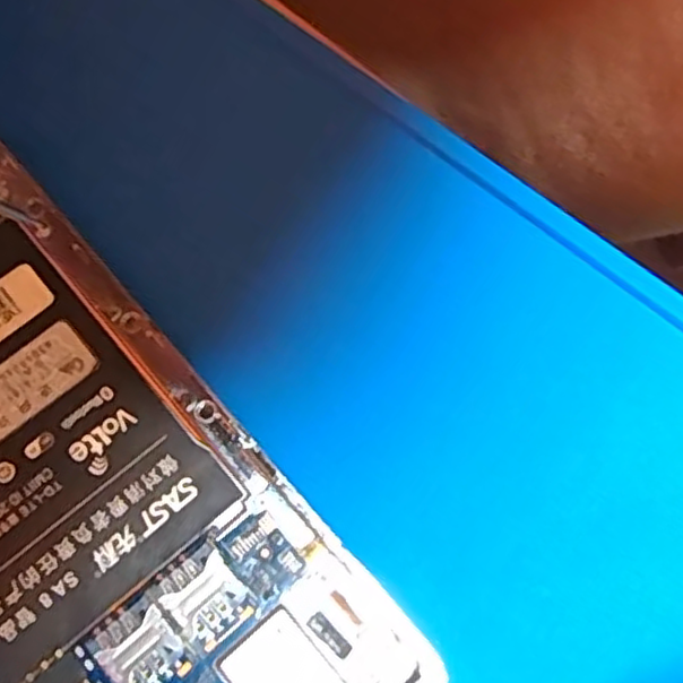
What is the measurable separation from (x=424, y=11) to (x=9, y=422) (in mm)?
253

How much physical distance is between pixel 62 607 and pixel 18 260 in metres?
0.07

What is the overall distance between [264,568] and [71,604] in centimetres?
3.4

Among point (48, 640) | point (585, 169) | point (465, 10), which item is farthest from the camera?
point (465, 10)

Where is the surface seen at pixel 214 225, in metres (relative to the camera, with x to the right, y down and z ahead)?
(-0.028, -0.025, 0.168)

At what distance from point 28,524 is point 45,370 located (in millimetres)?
29

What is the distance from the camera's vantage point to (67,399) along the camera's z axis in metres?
0.14

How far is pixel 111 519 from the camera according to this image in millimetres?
137

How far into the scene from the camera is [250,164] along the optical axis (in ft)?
0.57

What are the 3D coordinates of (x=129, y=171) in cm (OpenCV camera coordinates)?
(-4.8, -3.8, 16.9)

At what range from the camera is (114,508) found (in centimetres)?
13.8

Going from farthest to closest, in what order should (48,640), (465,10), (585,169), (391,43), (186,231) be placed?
(391,43) → (465,10) → (585,169) → (186,231) → (48,640)

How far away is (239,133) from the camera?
177 millimetres

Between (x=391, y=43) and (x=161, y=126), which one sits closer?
(x=161, y=126)

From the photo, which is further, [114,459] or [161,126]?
[161,126]

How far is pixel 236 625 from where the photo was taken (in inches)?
5.24

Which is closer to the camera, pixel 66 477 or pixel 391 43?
pixel 66 477

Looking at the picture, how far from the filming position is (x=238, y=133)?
17.7cm

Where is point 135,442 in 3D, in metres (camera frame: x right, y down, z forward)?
(-0.039, 0.019, 0.142)

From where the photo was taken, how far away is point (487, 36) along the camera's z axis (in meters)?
0.30

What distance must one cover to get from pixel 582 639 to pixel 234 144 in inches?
4.85

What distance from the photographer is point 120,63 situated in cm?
17.4
